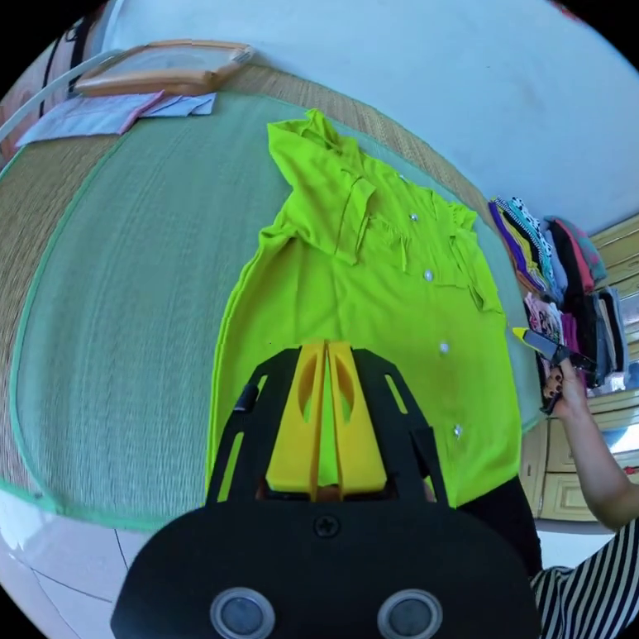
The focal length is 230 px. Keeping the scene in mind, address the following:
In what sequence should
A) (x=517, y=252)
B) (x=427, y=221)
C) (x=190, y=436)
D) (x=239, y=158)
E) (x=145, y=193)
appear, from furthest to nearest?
(x=517, y=252) > (x=427, y=221) > (x=239, y=158) > (x=145, y=193) > (x=190, y=436)

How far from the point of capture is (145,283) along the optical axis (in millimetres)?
212

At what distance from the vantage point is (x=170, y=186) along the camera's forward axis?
0.257 m

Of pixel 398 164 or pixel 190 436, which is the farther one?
pixel 398 164

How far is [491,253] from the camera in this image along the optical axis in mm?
684

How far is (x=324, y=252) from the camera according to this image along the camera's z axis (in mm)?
314

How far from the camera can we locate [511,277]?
2.438 feet

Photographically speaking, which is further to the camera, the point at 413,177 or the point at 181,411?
the point at 413,177

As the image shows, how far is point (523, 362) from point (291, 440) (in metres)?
0.855

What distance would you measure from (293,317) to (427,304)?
0.253m

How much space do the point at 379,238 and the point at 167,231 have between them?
317 mm

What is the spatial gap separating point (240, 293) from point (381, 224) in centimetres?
28.4

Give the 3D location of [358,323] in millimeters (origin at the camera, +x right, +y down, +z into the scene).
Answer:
(51, 5, 305)

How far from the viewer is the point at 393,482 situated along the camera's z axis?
2.18 inches

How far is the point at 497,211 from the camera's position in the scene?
0.854 meters

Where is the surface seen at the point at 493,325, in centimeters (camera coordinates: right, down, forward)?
(44.5, 0.2, 50.2)

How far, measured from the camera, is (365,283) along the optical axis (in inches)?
13.07

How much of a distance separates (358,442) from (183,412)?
0.196m

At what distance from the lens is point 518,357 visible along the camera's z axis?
1.841ft

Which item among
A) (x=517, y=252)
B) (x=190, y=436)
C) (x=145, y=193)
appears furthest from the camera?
(x=517, y=252)

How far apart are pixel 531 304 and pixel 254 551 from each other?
1182 mm

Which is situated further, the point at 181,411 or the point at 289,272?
the point at 289,272

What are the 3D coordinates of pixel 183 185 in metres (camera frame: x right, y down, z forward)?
(-0.185, -0.190, 0.266)
